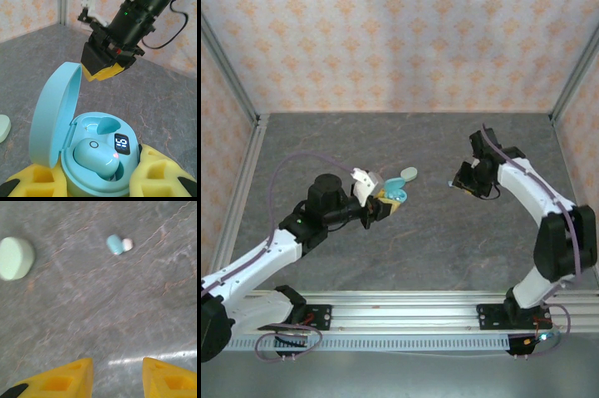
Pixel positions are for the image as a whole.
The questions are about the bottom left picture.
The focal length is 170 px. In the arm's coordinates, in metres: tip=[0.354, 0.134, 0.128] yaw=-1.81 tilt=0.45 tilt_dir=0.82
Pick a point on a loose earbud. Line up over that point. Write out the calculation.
Loose earbud: at (115, 244)
Spot straight below the gripper: (154, 312)
Offset right in the picture ≈ -0.041 m
Offset up in the picture ≈ 0.073 m
Picture right, in the arm's axes = (cos(yaw), sin(yaw)) = (cos(-1.81), sin(-1.81)) = (-0.237, -0.972)
Picture up, in the arm's axes = (-sin(yaw), cos(yaw)) = (0.972, -0.237)
Move = offset right × picture right + offset up × picture up = -0.041 × (-0.237, -0.972) + 0.073 × (0.972, -0.237) = (0.081, 0.023) m
New position = tip + move = (0.354, 0.134) + (0.081, 0.023) = (0.435, 0.157) m
Length of the move = √(0.081² + 0.023²) = 0.084 m
Lined up already (within 0.02 m)? 0.084 ≥ 0.02, so no
